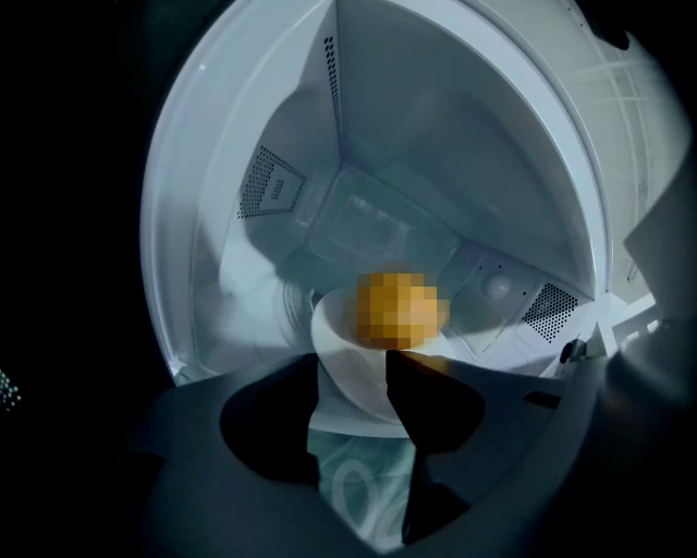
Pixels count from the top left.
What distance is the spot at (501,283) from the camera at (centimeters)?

The camera is 17.3 centimeters from the spot at (501,283).

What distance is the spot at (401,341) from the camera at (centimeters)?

The camera is 10.4 centimeters from the spot at (401,341).

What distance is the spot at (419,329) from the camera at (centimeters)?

The camera is 10.4 centimeters from the spot at (419,329).

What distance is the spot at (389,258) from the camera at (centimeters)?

The camera is 28.9 centimeters from the spot at (389,258).

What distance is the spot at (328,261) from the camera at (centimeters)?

The camera is 27.6 centimeters from the spot at (328,261).

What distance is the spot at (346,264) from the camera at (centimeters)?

The camera is 28.7 centimeters from the spot at (346,264).

